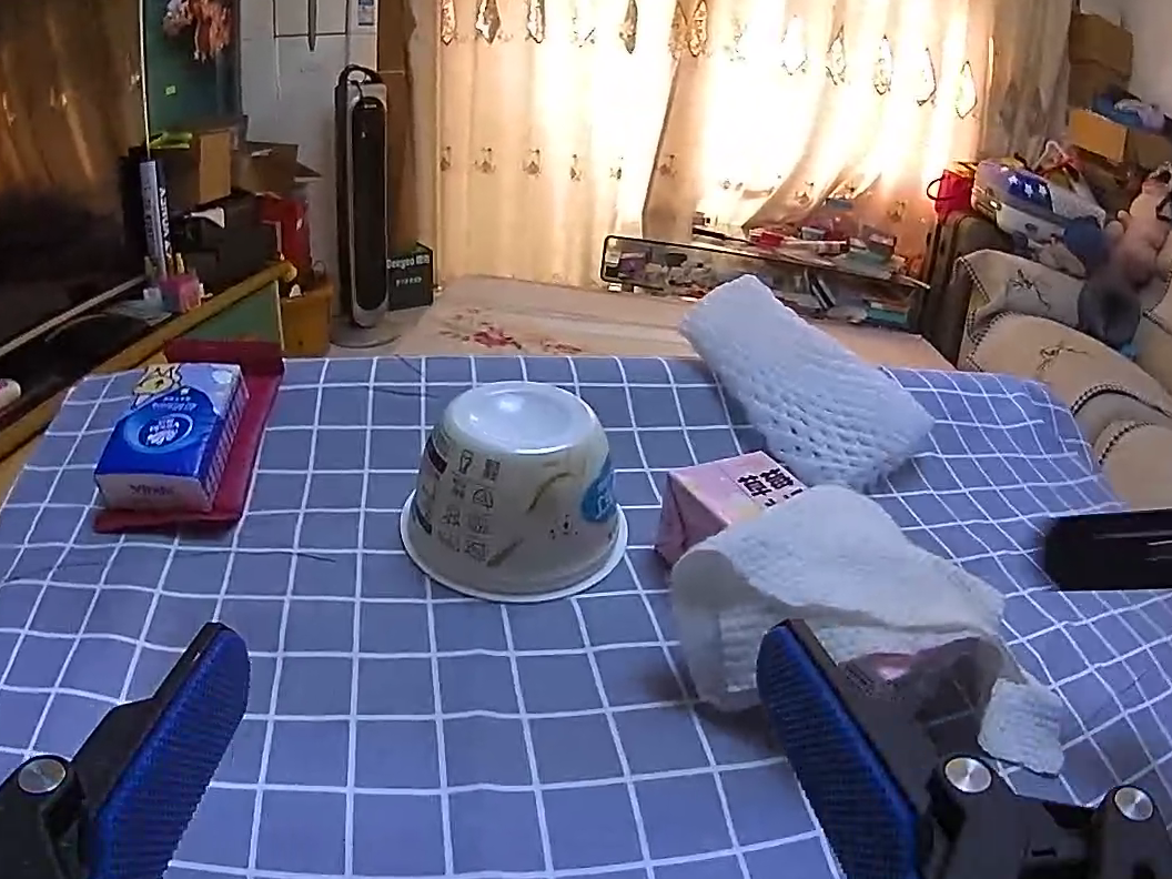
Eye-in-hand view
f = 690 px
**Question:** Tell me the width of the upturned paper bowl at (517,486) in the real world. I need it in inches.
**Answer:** 2.9

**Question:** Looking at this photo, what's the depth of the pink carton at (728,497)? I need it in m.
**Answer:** 0.237

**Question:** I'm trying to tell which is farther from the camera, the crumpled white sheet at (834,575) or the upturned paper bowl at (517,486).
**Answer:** upturned paper bowl

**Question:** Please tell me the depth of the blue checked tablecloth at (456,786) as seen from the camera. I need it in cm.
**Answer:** 17.5

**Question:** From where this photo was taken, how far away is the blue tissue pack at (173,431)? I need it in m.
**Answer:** 0.274

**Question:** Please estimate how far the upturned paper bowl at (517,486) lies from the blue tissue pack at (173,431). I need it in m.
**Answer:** 0.154

